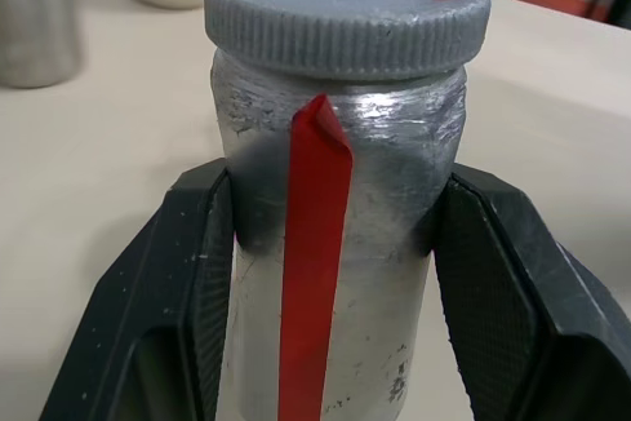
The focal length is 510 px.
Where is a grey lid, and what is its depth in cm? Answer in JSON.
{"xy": [337, 16], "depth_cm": 6.7}
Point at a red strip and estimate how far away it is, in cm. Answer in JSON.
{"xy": [319, 149], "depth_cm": 7.4}
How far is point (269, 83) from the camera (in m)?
0.075
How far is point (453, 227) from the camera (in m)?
0.085
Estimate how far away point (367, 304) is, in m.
0.088
